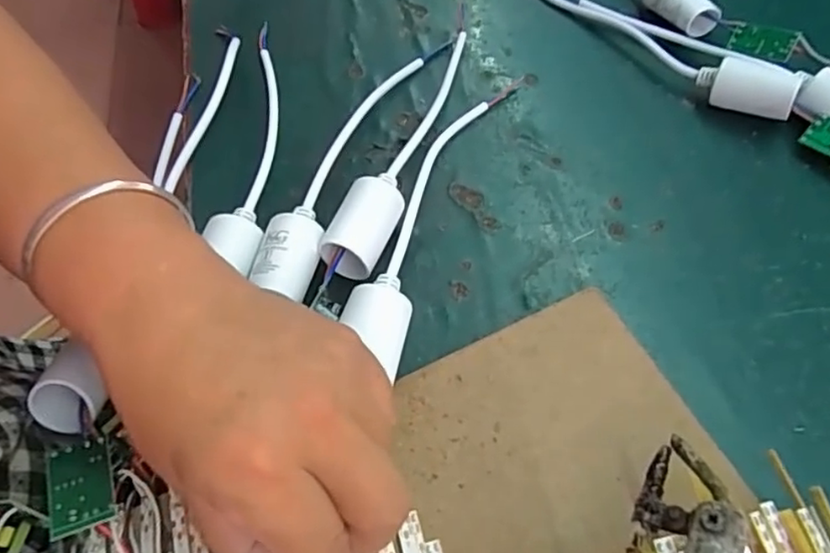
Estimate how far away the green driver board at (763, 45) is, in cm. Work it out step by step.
Opposite edges: (729, 32), (796, 49)
Physical size ≈ 4.1 cm
Size in the image = √((796 - 729)² + (49 - 32)²) = 69 px
Focal length ≈ 620 px
Depth = focal length × physical size / size in the image = 620 × 4.1 / 69 = 36.8 cm
